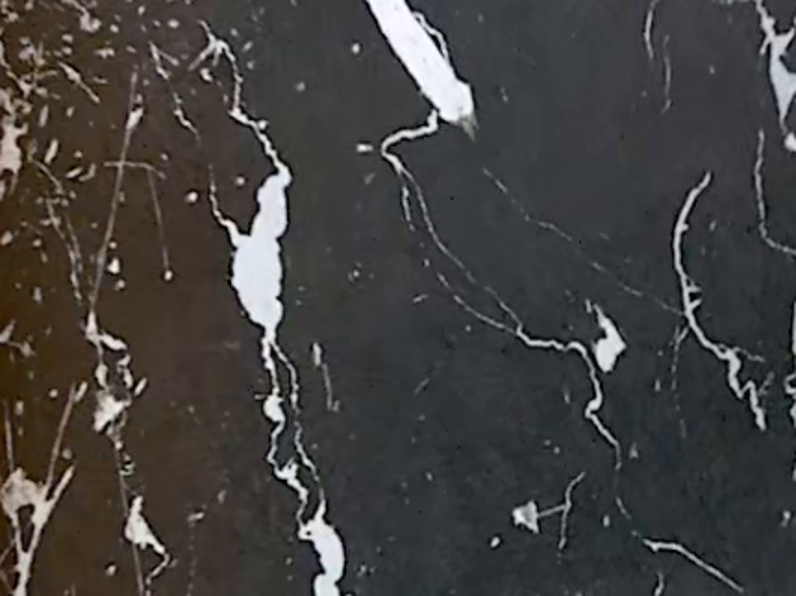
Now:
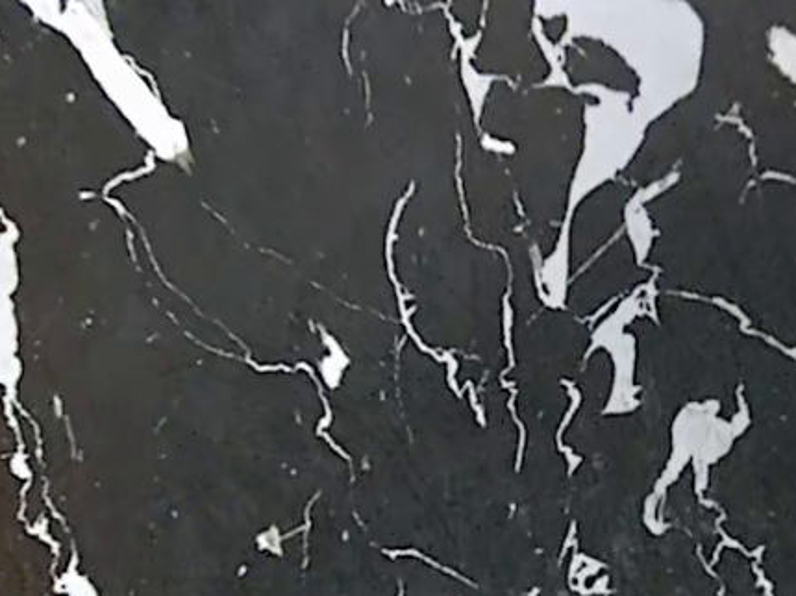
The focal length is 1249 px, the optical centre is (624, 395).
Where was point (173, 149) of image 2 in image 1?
[457, 111]
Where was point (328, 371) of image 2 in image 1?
[602, 353]
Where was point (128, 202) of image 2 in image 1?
[407, 160]
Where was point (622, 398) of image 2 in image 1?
out of view
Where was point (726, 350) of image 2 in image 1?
out of view
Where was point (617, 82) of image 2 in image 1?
out of view
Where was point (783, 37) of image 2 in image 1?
out of view
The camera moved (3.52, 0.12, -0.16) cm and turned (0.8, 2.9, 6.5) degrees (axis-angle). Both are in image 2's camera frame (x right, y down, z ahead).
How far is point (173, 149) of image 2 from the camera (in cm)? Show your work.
Match in image 1: (457, 111)
Lens distortion: small, but non-square pixels can throw off triangulation
Depth by eye ~ 22.5 cm
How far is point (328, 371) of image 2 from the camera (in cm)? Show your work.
Match in image 1: (602, 353)
Lens distortion: small
Corrected for the turn = (602, 353) rotated by (-0.8, -2.9, -6.5) degrees = (535, 377)
Parallax in x = 535 - 328 = 207 px
Pixels from centre = 535 - 624 = -89 px
Depth = (focal length * move right - pixels from centre * move ahead) / parallax = (1249 * 3.52 - (-89) * (-0.16)) / 207 = (4396.48 - 14.24) / 207 = 4382.24 / 207 = 21.2 cm
